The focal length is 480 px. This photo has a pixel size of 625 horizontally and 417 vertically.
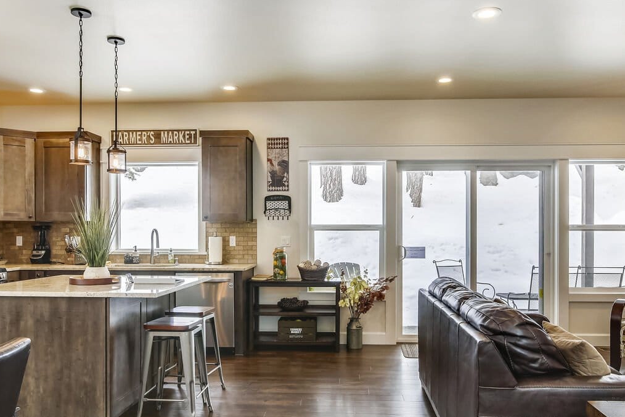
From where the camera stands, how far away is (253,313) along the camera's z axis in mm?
5209

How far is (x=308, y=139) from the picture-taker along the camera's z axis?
560 centimetres

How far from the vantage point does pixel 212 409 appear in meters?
3.38

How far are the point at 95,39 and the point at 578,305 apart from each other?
5.40m

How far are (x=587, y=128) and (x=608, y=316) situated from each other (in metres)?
2.09

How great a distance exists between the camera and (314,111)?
18.4 ft

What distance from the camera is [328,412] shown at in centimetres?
331

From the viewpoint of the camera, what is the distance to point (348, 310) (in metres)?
5.44

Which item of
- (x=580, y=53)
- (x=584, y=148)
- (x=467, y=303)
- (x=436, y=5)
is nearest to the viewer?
(x=467, y=303)

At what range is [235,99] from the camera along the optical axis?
558 centimetres

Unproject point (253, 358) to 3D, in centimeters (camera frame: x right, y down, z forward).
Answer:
(-60, 153, 486)

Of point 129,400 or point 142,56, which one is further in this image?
point 142,56

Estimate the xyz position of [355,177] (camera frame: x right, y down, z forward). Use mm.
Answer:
(502, -354, 5647)

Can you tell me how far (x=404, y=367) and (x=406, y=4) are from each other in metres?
3.09

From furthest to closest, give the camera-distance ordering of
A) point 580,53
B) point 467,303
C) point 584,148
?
point 584,148
point 580,53
point 467,303

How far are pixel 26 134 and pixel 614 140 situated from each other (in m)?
6.49

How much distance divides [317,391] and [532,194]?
3459mm

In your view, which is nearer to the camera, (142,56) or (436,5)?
(436,5)

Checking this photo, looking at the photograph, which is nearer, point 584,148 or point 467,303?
point 467,303

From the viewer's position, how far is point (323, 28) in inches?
139

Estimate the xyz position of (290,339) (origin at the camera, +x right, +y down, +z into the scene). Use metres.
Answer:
(-0.24, 1.42, 5.16)

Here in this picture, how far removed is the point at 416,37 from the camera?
12.0 ft

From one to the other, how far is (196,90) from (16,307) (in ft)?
9.65
